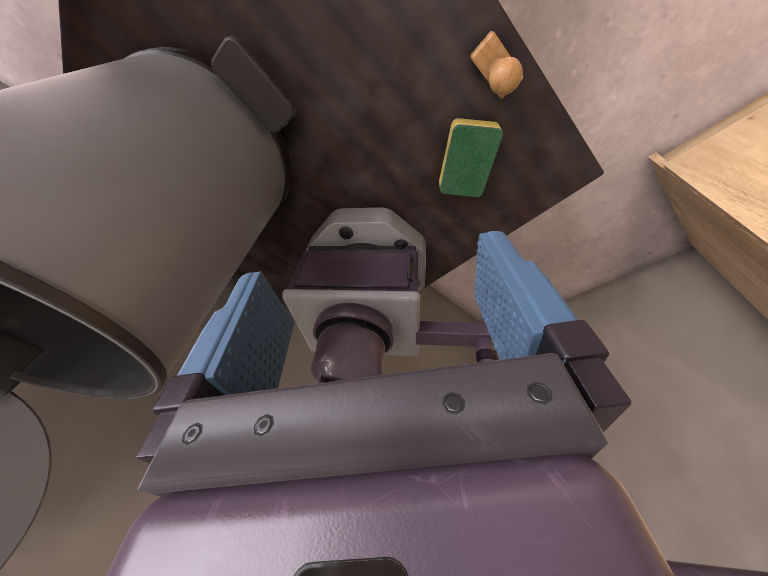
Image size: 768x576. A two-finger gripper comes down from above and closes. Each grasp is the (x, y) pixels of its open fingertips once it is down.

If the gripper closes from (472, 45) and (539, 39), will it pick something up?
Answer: No

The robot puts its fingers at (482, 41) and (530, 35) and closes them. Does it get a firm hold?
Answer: No

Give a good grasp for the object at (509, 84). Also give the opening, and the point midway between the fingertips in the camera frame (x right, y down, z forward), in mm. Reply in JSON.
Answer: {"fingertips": [[482, 95], [523, 46]], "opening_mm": 52, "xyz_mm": [127, -232, 296]}

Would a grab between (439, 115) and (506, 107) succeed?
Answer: No

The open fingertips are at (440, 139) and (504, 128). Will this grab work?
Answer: Yes

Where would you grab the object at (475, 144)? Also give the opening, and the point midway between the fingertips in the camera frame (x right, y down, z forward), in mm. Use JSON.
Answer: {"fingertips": [[437, 153], [496, 159]], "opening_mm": 86, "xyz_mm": [121, -191, 401]}

